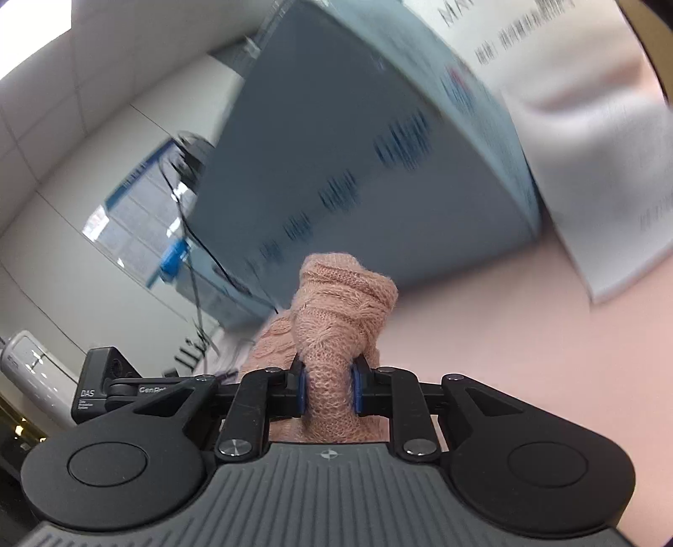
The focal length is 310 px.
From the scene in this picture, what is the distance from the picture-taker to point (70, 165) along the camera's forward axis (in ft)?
5.97

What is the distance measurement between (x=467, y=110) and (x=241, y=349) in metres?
0.78

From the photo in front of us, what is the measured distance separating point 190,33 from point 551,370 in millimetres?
3292

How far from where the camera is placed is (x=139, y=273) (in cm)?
205.1

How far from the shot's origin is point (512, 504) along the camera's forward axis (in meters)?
0.04

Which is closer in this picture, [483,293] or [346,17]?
[346,17]

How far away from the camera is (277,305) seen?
0.55 metres

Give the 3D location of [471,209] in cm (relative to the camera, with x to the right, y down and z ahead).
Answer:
(11.1, -5.5, 21.9)

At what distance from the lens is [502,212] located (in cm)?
20.7

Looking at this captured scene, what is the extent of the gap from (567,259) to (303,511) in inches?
9.71

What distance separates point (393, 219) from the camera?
0.27m

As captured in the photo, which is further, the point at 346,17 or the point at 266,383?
the point at 346,17

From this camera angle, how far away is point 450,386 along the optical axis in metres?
0.08

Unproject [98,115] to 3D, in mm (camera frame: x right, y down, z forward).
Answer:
(-1925, -1400, 1835)

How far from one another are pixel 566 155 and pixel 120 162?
281.4 centimetres

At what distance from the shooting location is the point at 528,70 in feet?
0.82

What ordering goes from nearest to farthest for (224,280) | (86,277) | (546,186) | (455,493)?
(455,493) → (546,186) → (224,280) → (86,277)

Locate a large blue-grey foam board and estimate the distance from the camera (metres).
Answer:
[358,176], 0.241 metres
